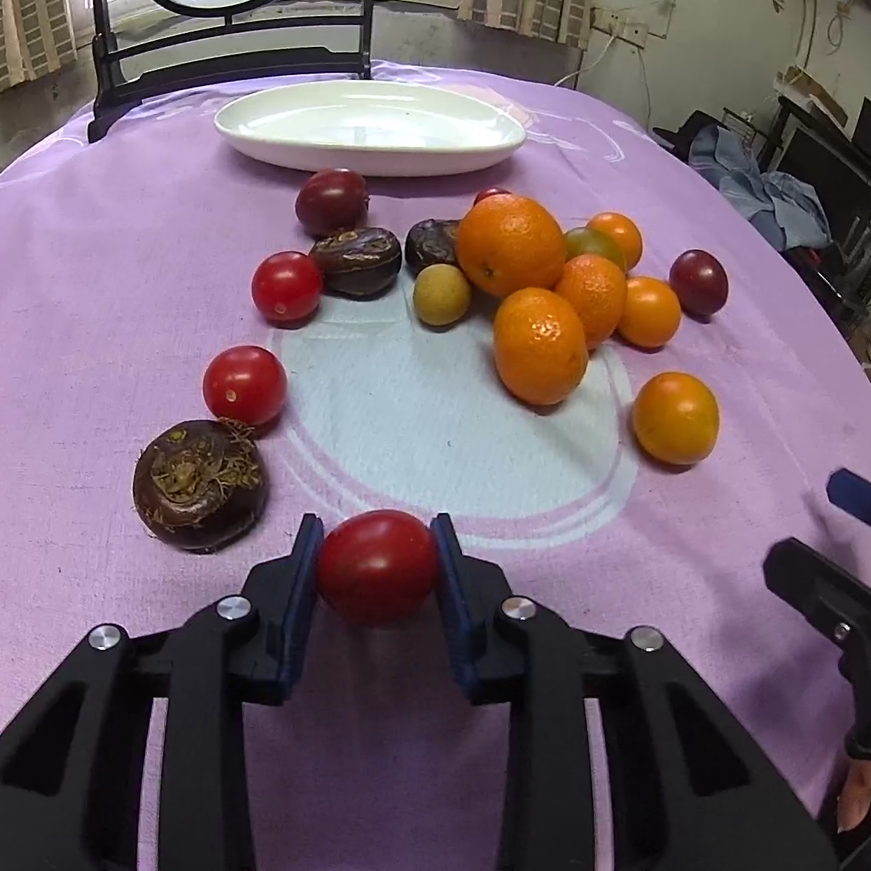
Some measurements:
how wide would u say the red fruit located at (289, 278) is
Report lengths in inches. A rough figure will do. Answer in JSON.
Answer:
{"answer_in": 1}
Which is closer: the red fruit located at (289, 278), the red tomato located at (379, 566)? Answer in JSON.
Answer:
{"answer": "red tomato"}
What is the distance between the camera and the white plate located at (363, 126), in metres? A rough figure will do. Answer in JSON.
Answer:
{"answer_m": 0.33}
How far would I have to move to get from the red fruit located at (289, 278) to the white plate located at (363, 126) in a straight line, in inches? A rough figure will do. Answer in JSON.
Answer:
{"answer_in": 11}
